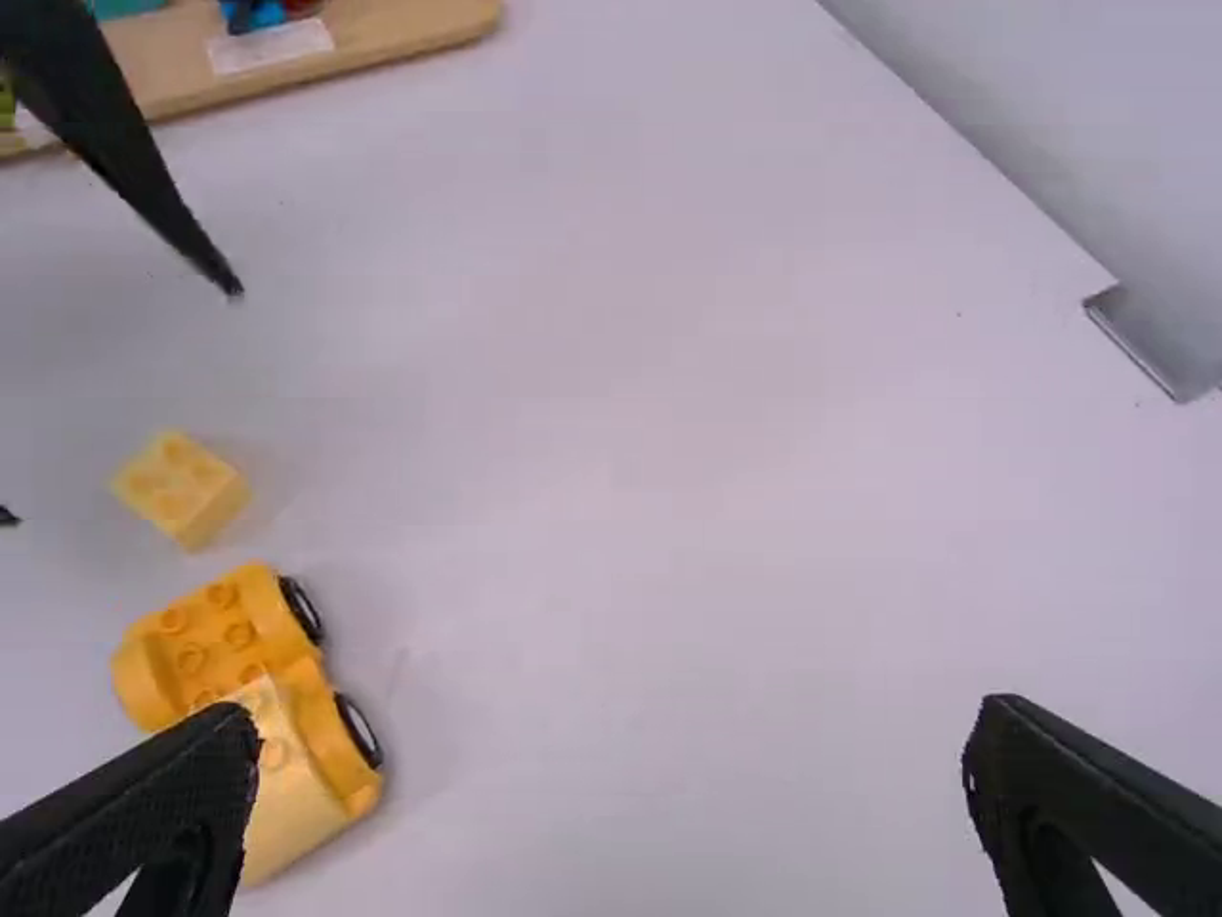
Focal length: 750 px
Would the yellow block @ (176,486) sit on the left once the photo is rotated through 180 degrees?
no

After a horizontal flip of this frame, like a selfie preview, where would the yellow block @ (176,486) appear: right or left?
right

